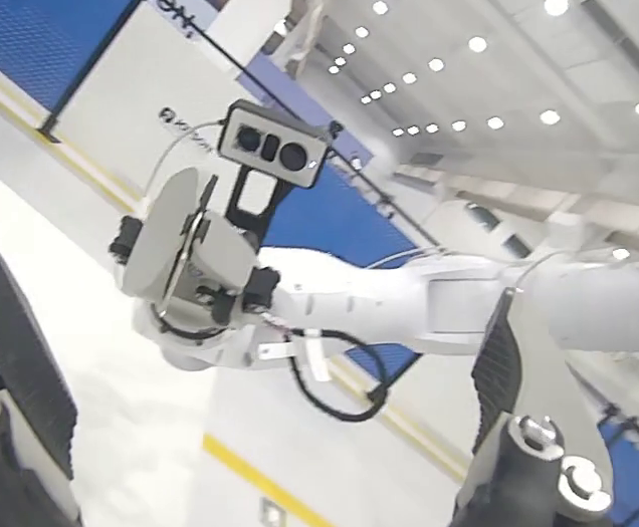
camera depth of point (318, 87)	7.0 metres
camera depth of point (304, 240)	3.3 metres
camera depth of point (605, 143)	6.4 metres
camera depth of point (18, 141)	2.6 metres
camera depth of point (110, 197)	3.1 metres
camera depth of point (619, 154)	6.3 metres
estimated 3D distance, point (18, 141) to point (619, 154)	6.6 metres
